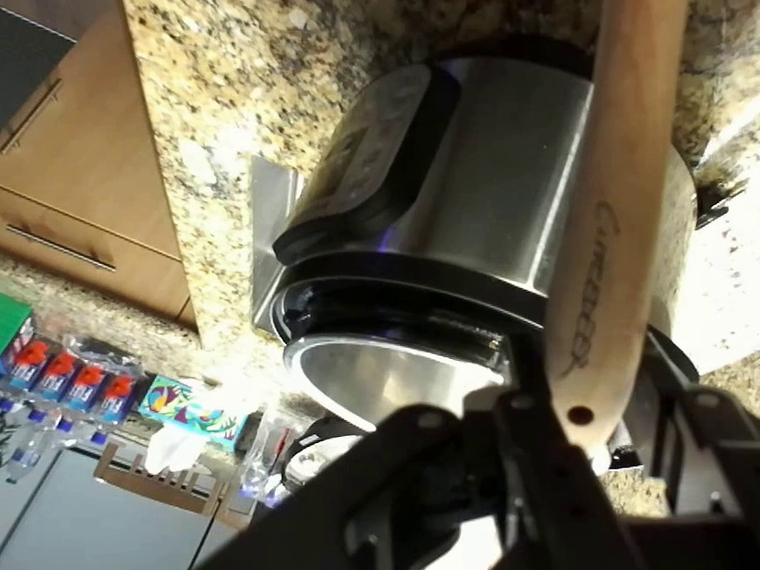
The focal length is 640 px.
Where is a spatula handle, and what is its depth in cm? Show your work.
Pixel: (616, 201)
Endpoints: (567, 219), (658, 231)
Size in the image = √((658 − 567)² + (231 − 219)²) = 92 px
True size ≈ 2.1 cm
Depth = focal length × true size / size in the image = 640 × 2.1 / 92 = 14.6 cm
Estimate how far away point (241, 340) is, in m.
1.084
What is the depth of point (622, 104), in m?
0.148
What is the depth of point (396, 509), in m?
0.112
